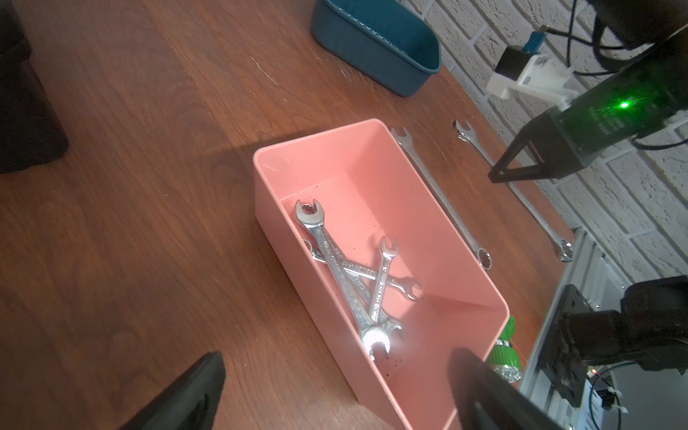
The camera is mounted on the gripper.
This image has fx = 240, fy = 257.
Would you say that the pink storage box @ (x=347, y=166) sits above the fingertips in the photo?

Yes

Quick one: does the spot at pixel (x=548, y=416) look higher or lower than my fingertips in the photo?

Lower

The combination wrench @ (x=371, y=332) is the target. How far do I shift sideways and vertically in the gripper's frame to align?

Right 3.2 cm, down 12.0 cm

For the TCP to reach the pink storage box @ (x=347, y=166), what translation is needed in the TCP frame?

Right 1.0 cm, up 0.2 cm, forward 24.6 cm

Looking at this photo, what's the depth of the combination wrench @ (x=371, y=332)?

24.5 cm

